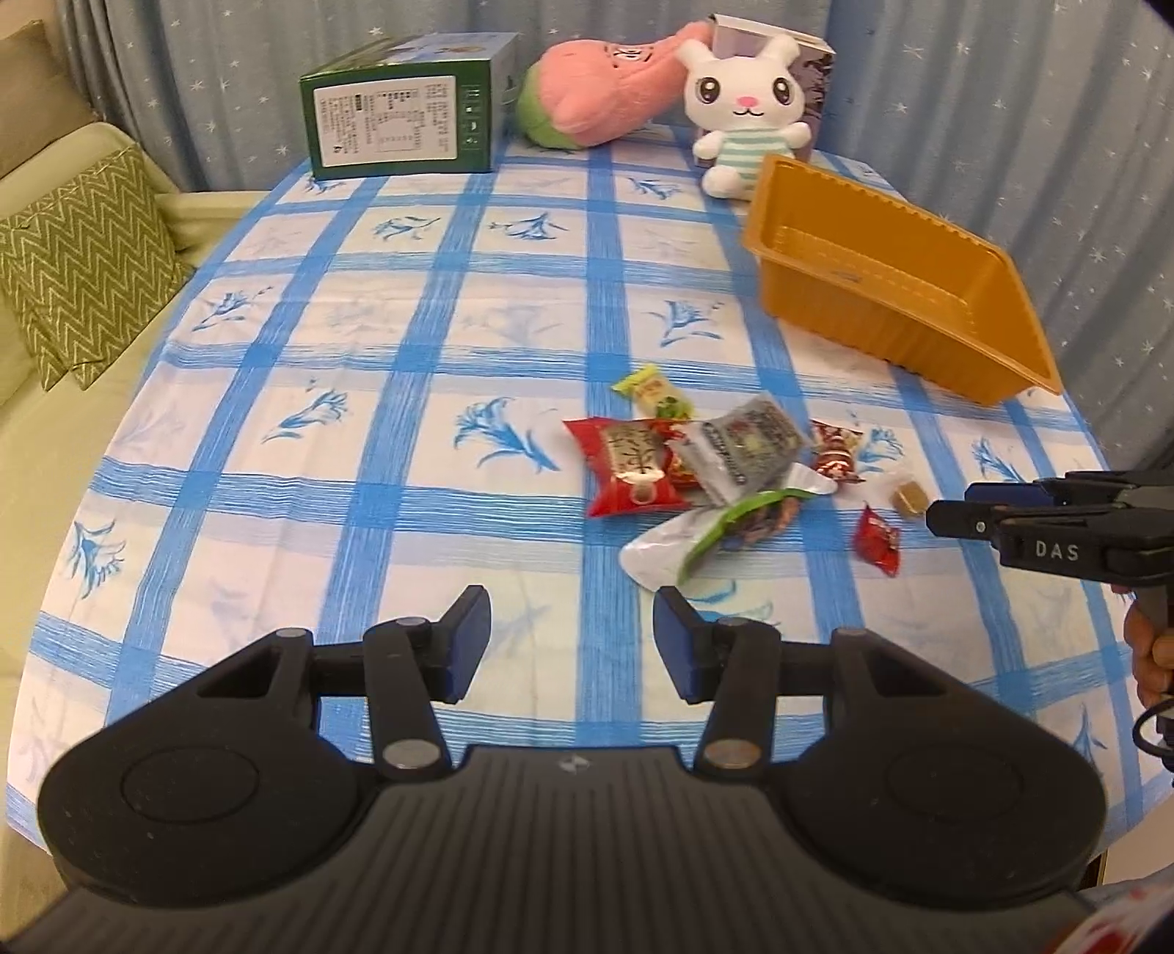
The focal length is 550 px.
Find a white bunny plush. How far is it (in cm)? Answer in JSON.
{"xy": [752, 104], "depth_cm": 42.5}
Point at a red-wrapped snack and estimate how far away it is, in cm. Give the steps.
Pixel: (629, 459)
Opposite edges: (615, 420), (638, 510)
Span in the image = sqrt((638 - 615)^2 + (510 - 420)^2) = 93 px
Real span ≈ 4.7 cm
Depth = focal length * real span / span in the image = 550 * 4.7 / 93 = 27.8 cm
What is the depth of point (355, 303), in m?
0.37
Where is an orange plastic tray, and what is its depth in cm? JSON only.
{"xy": [858, 266], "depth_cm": 44.3}
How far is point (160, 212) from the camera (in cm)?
85.5
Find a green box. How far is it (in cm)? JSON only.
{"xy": [401, 104], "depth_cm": 43.9}
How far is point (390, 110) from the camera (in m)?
0.44
